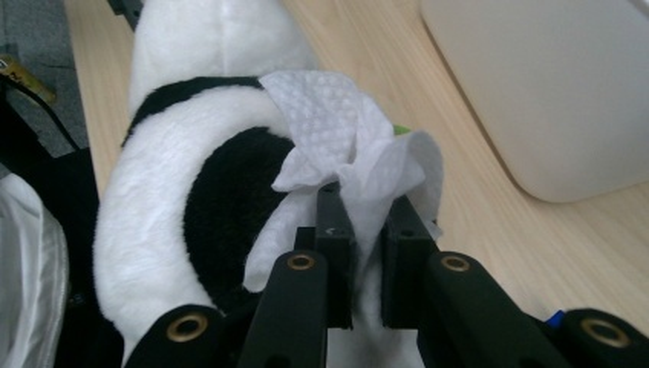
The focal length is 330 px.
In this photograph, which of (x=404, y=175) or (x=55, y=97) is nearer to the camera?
(x=404, y=175)

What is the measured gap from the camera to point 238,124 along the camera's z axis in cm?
15.0

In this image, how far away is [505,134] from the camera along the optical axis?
0.838 feet

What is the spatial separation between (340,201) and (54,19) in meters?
1.622

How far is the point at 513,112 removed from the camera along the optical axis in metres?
0.241

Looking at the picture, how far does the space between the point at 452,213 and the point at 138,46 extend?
23.4 centimetres

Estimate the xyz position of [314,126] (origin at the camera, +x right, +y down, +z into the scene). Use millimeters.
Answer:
(-4, -21, 121)

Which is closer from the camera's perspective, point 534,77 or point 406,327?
point 406,327

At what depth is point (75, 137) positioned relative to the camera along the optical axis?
3.368 feet

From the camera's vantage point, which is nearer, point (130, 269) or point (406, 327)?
point (406, 327)

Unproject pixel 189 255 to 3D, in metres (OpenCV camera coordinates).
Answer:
(-0.053, 0.028, 0.131)

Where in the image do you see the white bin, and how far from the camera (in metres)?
[551, 92], 0.205 metres

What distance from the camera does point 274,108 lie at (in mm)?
158

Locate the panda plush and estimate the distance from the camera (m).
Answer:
[153,200], 0.134 m

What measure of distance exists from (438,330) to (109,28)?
15.75 inches

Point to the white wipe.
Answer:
[337, 123]

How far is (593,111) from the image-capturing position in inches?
7.20

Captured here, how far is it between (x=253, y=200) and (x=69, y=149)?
114.3cm

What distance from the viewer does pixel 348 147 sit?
0.116 m

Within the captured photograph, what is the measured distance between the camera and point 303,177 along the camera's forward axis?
11.4 centimetres
